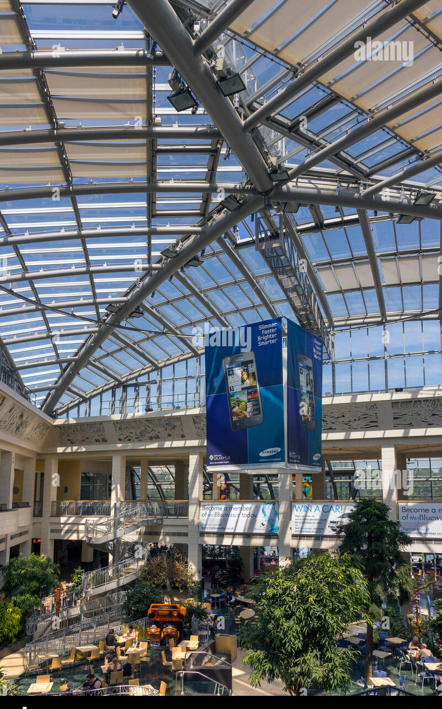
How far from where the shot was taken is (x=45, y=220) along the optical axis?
19.6 meters

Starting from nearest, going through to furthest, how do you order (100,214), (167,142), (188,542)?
(167,142)
(100,214)
(188,542)

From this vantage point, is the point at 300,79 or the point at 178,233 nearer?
the point at 300,79

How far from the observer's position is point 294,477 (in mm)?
31026

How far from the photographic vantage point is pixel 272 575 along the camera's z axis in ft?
41.6

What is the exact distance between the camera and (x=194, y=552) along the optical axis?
93.3ft

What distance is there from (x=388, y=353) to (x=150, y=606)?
15767 mm

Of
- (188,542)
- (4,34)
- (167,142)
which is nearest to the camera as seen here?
(4,34)

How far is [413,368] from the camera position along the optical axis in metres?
27.7

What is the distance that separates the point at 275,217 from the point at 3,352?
16116mm

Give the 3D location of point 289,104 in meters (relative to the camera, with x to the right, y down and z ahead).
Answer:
(1.73, -6.33, 14.92)

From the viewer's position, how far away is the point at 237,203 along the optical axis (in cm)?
1840

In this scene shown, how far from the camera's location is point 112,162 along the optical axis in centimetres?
1673

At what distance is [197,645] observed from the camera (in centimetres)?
2001

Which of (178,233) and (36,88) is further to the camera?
(178,233)

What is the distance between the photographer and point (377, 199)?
60.0ft

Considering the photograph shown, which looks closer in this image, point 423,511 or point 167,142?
point 167,142

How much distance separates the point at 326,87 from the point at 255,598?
475 inches

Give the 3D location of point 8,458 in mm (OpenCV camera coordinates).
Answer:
(-11008, 5371, 30245)

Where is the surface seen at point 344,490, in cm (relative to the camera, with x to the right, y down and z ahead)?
(881, 967, 4141)

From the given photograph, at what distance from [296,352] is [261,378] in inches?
57.4

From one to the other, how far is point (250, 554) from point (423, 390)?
51.0 feet

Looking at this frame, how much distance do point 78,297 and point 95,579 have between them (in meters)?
12.5
